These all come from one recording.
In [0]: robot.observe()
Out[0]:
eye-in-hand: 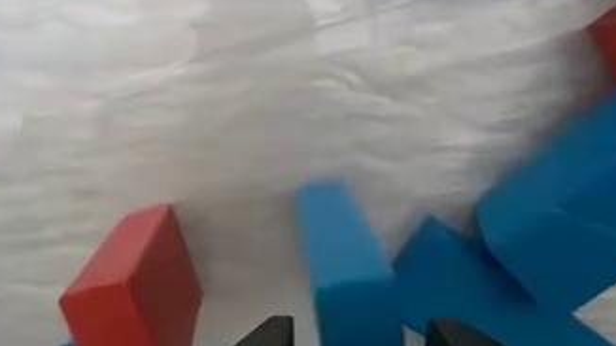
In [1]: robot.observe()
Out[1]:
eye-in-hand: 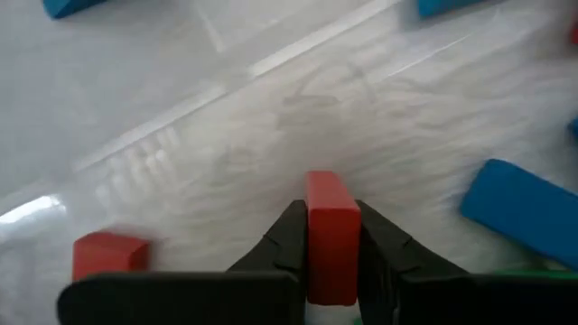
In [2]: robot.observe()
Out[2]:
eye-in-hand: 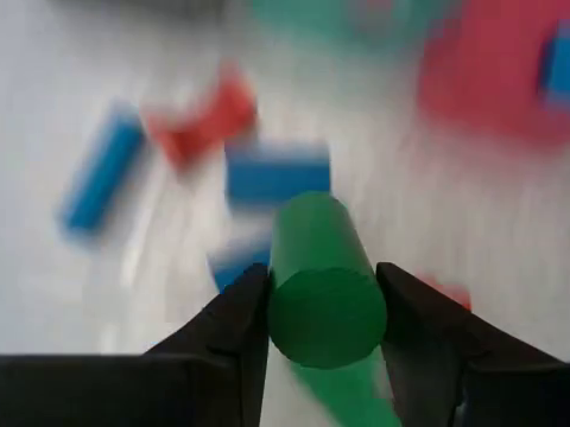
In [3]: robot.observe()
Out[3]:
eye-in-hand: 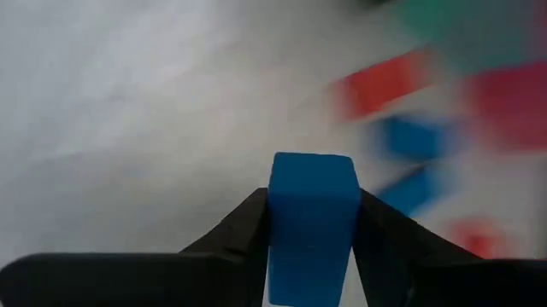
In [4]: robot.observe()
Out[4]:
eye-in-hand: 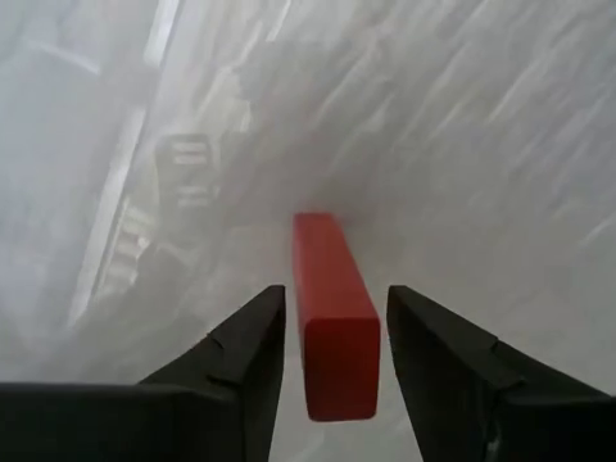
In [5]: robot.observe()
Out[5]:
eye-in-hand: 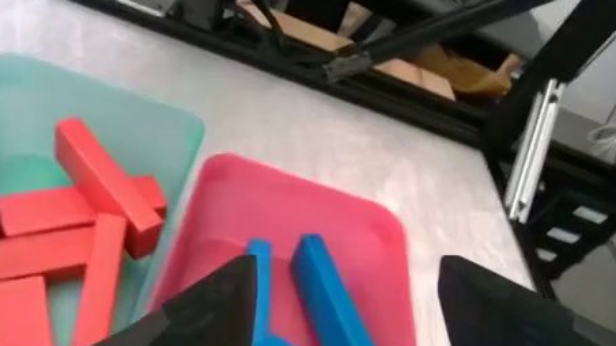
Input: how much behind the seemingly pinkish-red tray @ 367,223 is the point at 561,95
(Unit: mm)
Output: 199 mm
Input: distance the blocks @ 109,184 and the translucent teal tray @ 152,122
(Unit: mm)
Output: 56 mm
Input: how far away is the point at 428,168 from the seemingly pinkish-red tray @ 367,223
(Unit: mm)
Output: 204 mm
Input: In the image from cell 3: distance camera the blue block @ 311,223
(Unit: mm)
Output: 88 mm
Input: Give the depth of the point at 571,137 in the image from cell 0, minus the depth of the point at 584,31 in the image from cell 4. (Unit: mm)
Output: 28 mm
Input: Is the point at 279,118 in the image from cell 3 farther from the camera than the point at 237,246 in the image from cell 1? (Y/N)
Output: Y
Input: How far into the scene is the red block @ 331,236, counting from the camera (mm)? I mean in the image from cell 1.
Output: 79 mm
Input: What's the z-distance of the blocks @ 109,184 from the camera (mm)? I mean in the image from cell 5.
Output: 233 mm
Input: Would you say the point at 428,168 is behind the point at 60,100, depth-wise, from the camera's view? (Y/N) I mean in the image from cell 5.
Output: Y
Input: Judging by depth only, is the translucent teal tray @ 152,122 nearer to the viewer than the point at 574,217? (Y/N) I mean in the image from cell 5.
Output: Y
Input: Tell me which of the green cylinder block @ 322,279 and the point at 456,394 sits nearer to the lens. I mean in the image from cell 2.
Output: the point at 456,394
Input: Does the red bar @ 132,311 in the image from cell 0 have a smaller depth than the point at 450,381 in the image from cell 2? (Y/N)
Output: N
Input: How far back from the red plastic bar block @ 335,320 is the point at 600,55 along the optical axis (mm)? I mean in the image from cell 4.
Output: 63 mm
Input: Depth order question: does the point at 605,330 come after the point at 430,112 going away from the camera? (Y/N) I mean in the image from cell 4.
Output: Y
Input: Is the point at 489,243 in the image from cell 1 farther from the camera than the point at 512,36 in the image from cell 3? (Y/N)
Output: N
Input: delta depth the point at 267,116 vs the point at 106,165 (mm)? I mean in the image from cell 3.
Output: 45 mm
